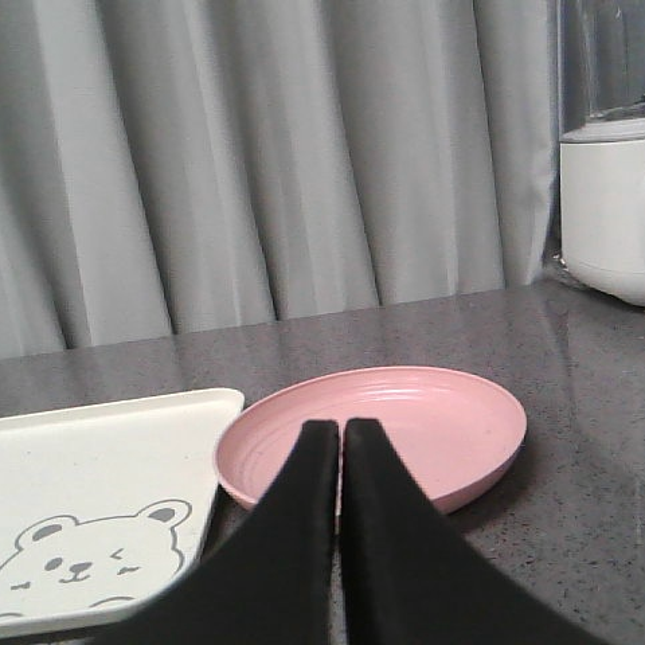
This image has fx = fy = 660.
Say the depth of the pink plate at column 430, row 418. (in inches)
Estimated at 18.4 in.
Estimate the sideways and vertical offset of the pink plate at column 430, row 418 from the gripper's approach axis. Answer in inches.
It's 2.6 in right and 6.8 in down.
